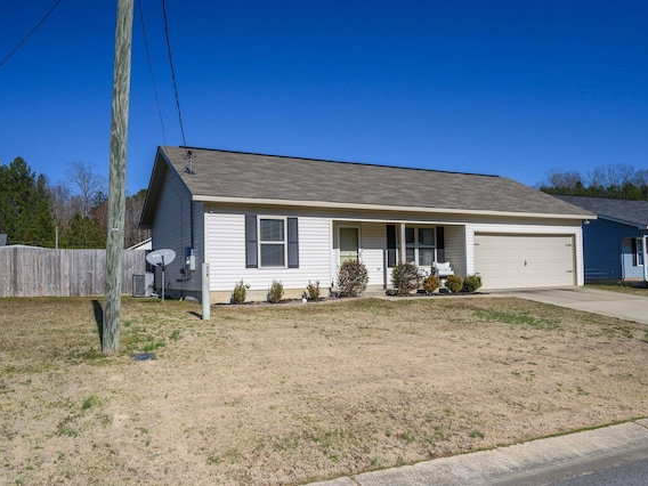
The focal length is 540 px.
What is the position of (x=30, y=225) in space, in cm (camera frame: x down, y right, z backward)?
(-132, -2196, -4058)

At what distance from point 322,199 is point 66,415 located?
36.7 feet

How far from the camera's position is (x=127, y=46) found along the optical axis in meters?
7.53

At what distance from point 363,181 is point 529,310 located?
7.64 meters

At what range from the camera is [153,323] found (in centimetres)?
1008

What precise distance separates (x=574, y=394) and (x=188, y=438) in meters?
4.59

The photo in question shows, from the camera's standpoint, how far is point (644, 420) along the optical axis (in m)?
5.88

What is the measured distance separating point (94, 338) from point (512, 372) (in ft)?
20.6

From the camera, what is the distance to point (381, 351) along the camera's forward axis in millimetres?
8193

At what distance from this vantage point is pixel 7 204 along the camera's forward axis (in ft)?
154

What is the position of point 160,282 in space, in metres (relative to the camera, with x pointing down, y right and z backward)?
(1.40, -5.81, -19.25)

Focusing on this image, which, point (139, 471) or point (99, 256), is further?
point (99, 256)

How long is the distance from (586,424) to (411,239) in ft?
41.9

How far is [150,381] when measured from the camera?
635cm

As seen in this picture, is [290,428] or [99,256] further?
[99,256]

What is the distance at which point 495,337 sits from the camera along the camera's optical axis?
31.9 ft

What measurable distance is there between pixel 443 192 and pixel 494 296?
4887mm

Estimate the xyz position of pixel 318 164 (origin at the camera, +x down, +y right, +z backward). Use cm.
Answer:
(-291, -19, -2016)

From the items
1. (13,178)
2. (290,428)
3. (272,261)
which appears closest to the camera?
(290,428)

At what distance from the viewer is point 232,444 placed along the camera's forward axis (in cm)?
477

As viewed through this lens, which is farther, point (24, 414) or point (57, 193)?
point (57, 193)

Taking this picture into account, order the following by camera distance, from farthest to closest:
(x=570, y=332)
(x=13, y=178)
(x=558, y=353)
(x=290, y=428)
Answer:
(x=13, y=178)
(x=570, y=332)
(x=558, y=353)
(x=290, y=428)

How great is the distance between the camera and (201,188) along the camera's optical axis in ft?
46.2
